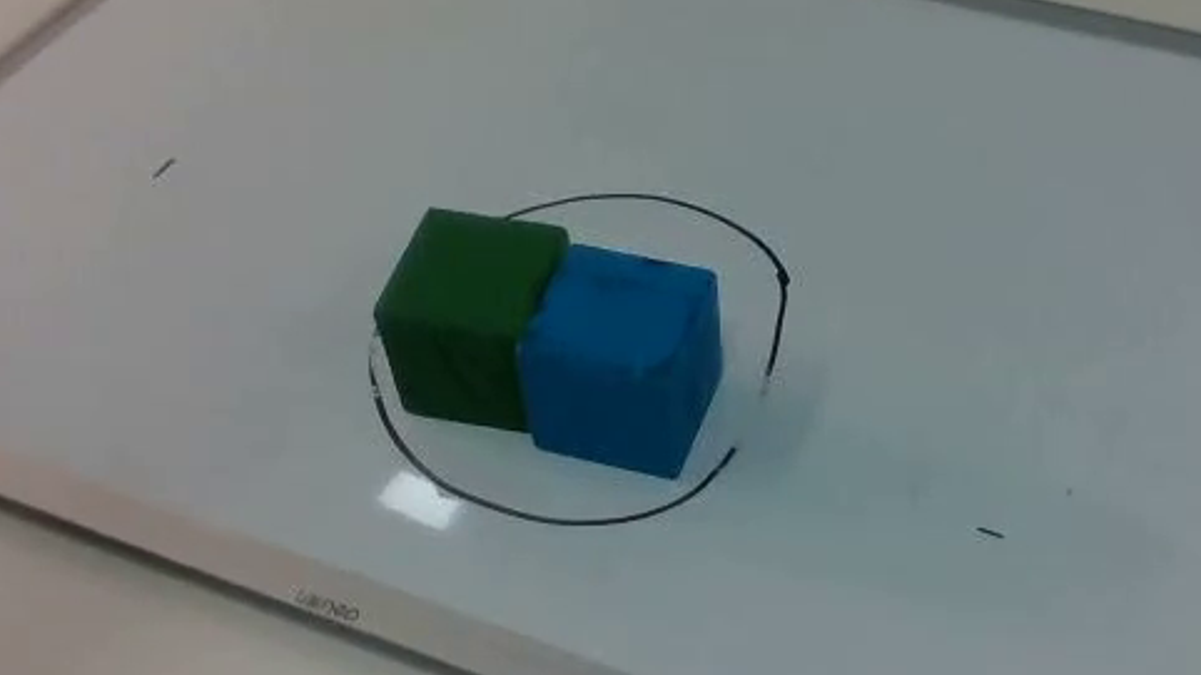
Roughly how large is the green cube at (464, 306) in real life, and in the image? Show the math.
Real size ~ 6.7 cm
Edges: (438, 417), (485, 218)
Apparent size = sqrt((485 - 438)**2 + (417 - 218)**2) = 204 px
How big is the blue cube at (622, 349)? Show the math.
Real size ~ 6.7 cm
Edges: (596, 462), (644, 258)
Apparent size = sqrt((644 - 596)**2 + (462 - 258)**2) = 210 px
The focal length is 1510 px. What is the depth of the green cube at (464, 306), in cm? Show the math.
Depth = focal length * real size / apparent size = 1510 * 6.7 / 204 = 49.6 cm
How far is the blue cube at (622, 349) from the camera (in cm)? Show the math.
Depth = focal length * real size / apparent size = 1510 * 6.7 / 210 = 48.2 cm
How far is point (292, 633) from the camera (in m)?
0.461
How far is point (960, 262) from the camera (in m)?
0.556
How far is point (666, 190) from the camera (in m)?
0.585
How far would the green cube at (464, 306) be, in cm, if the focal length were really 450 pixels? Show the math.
Depth = focal length * real size / apparent size = 450 * 6.7 / 204 = 14.8 cm
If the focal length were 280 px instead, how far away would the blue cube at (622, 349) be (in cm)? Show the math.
Depth = focal length * real size / apparent size = 280 * 6.7 / 210 = 8.9 cm
